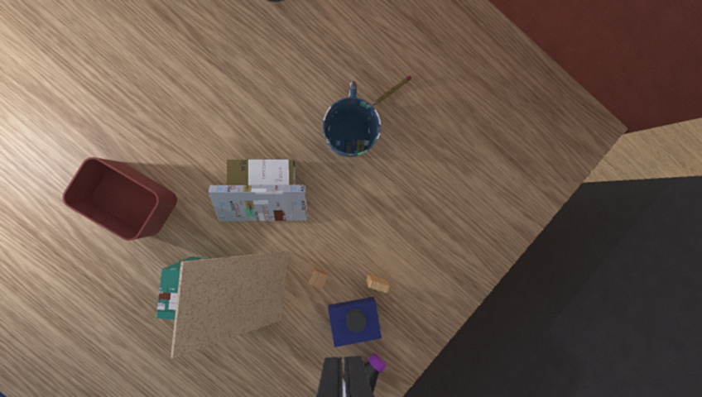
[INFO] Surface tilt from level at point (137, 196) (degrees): 0
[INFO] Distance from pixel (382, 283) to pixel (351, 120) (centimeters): 28.4
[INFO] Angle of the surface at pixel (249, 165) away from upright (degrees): 90
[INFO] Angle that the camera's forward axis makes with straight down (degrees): 3
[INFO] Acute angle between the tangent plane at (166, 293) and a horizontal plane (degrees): 0
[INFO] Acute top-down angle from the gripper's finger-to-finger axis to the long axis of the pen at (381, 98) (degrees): 35
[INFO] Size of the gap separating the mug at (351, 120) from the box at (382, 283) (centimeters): 20.4
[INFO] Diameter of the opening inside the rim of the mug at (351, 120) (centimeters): 8.5
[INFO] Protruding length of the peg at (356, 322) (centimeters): 2.1
